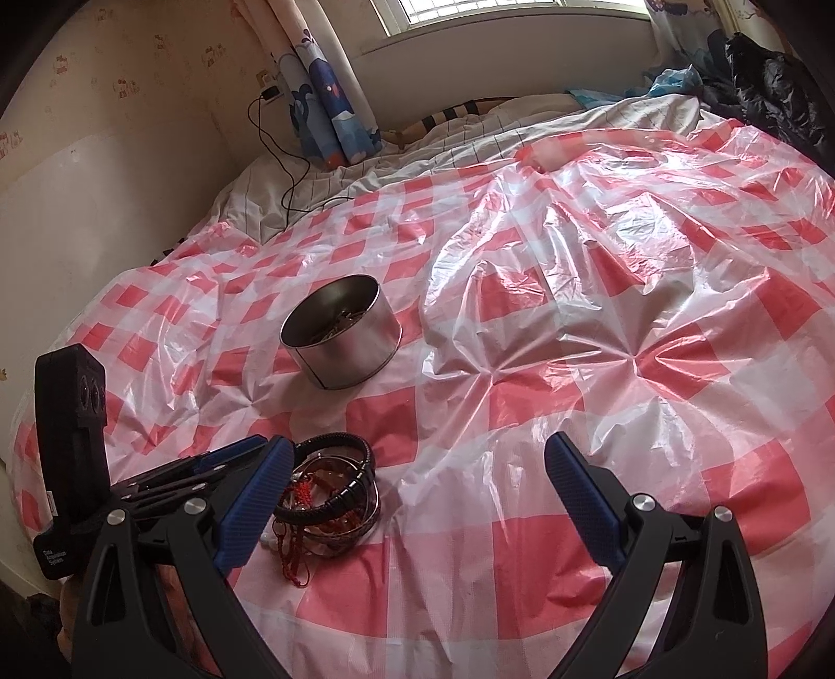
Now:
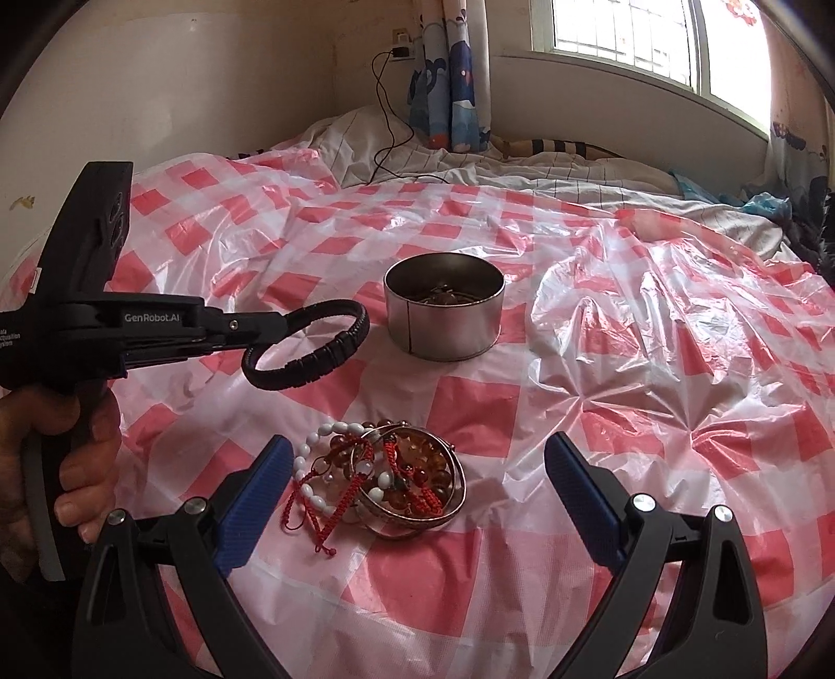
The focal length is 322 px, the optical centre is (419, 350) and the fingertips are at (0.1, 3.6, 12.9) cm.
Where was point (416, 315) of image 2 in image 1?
[314, 356]
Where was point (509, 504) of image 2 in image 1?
[404, 510]
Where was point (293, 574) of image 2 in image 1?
[264, 605]
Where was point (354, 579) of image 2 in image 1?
[304, 599]
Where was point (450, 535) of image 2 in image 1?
[372, 547]
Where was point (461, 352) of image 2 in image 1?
[365, 370]
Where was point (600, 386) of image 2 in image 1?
[506, 351]
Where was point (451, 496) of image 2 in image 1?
[366, 511]
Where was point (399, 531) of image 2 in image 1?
[334, 551]
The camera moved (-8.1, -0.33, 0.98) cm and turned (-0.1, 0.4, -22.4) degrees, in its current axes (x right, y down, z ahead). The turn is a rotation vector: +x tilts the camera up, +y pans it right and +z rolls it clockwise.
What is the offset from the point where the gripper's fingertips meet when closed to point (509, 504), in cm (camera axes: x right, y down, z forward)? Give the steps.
Match in image 1: (404, 510)
Lens distortion: too large to triangulate
Depth by eye: about 13.8 cm
Right of the camera: about 4.3 cm
Down from the camera: about 7.4 cm
From the fingertips = (right, down, depth) - fingertips = (4.3, 7.4, 13.8) - (0.1, 3.6, 12.9) = (4.2, 3.8, 0.9) cm
Is that point where the fingertips would close? no
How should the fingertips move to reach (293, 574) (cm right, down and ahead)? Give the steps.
Match in image 1: (264, 605)
Lens distortion: too large to triangulate
Depth by eye: about 11.7 cm
Right of the camera: about -6.0 cm
Down from the camera: about 10.7 cm
From the fingertips = (right, down, depth) - fingertips = (-6.0, 10.7, 11.7) - (0.1, 3.6, 12.9) = (-6.1, 7.1, -1.2) cm
Is that point where the fingertips would close? no
